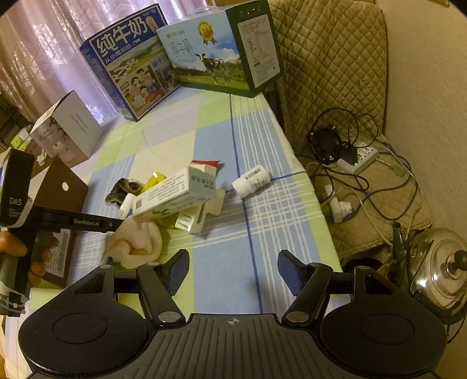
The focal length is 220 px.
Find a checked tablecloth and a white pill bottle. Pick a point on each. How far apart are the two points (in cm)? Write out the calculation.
Checked tablecloth: at (263, 233), depth: about 25.8 cm
White pill bottle: at (251, 181), depth: about 27.9 cm
Offset across the image: about 6.6 cm
Depth offset = 27.9 - 25.8 = 2.1 cm
Distance = sqrt(offset across the image^2 + depth offset^2) = sqrt(6.6^2 + 2.1^2) = 6.9 cm
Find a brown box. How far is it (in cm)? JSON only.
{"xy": [58, 187], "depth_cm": 33.6}
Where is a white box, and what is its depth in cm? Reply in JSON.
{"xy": [70, 128], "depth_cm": 43.9}
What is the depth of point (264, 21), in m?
0.326
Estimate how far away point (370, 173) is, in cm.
59.8
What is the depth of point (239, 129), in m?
0.378
